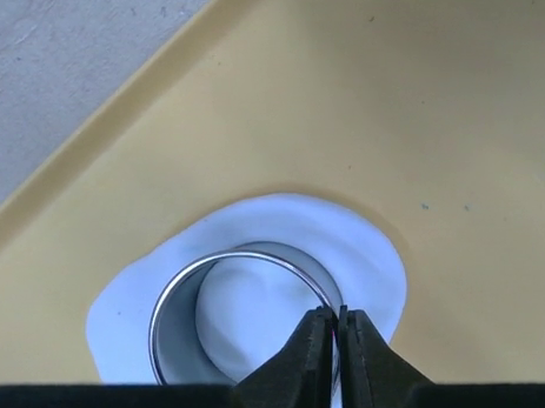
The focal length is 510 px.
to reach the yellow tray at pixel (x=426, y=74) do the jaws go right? yes
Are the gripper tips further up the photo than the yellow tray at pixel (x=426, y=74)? No.
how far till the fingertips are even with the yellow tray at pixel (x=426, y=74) Counting only the direction the gripper points, the yellow tray at pixel (x=426, y=74) is ahead of the jaw tips by 73 millimetres.
